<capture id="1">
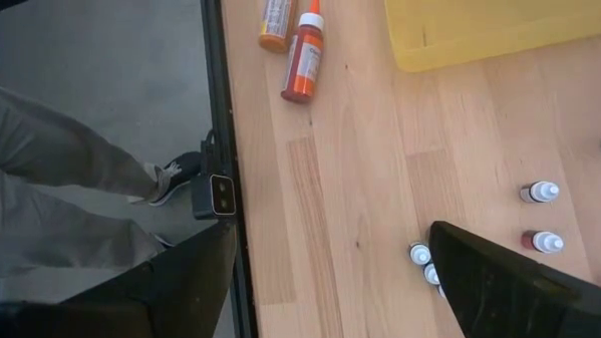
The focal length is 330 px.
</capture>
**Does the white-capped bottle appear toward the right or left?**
right

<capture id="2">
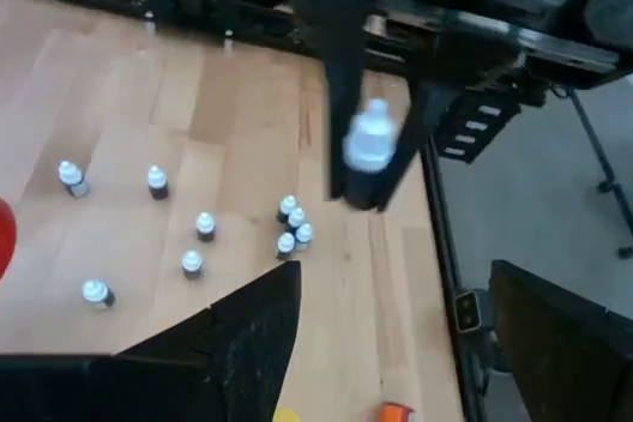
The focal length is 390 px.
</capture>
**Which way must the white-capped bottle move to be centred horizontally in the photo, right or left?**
right

